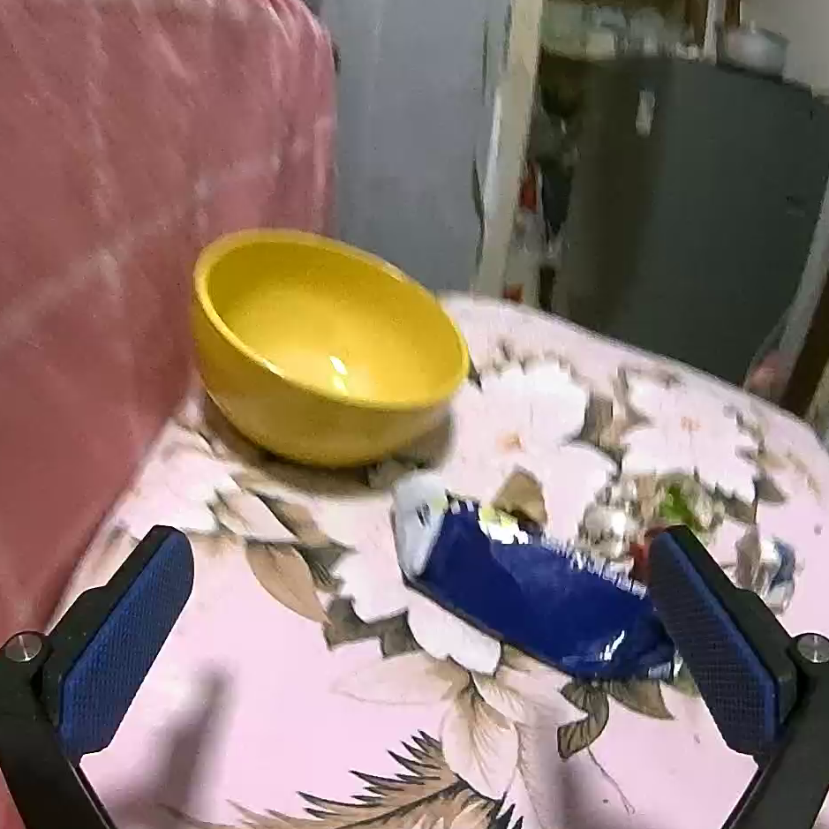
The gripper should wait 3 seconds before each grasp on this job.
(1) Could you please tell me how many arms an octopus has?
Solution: An octopus has eight arms.
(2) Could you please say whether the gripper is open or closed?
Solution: The gripper is open, with its two fingers spread apart.
(3) Can you estimate how wide the yellow bowl at column 327, row 346 actually is?
Solution: 11.9 centimetres
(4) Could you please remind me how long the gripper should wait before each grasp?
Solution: It should wait 3 seconds before each grasp.
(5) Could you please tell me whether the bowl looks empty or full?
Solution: The bowl looks empty.
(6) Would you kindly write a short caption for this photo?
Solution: A robot gripper reaches over a floral-patterned table holding a yellow bowl and a crumpled blue item.
